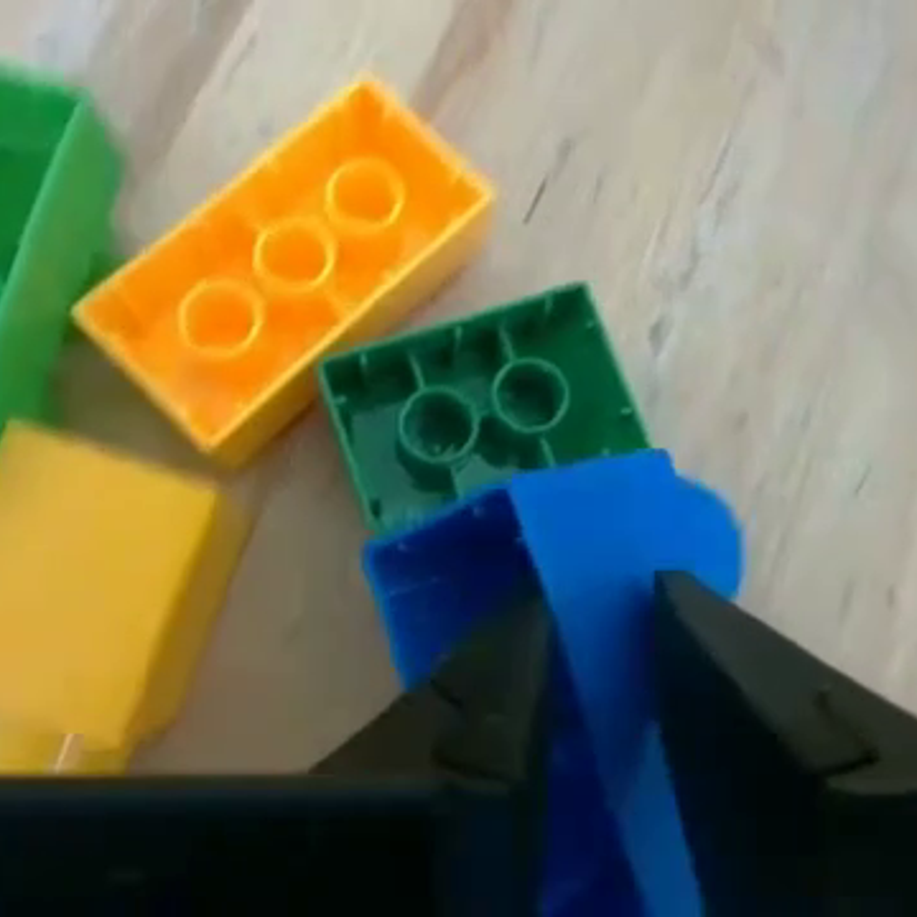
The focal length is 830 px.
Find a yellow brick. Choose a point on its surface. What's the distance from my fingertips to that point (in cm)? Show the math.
Where the fingertips would meet: at (595, 605), depth ≈ 10.9 cm
Yellow brick: at (80, 589), depth ≈ 10.7 cm
Forward = object depth - fingertip depth = 10.7 - 10.9 = -0.2 cm
Right of the fingertips ≈ -6.8 cm
Down from the fingertips ≈ -0.2 cm
Distance = √(forward² + right² + down²) = √((-0.2)² + (-6.8)² + (-0.2)²) = 6.8 cm
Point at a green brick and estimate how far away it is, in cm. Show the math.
Pixel: (480, 398)
Opposite edges: (342, 448), (614, 362)
Size in the image = √((614 - 342)² + (448 - 362)²) = 285 px
True size ≈ 4.6 cm
Depth = focal length · true size / size in the image = 830 · 4.6 / 285 = 13.4 cm
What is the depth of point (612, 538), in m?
0.10
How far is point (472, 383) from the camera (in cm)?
13.4
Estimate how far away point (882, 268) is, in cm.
16.6
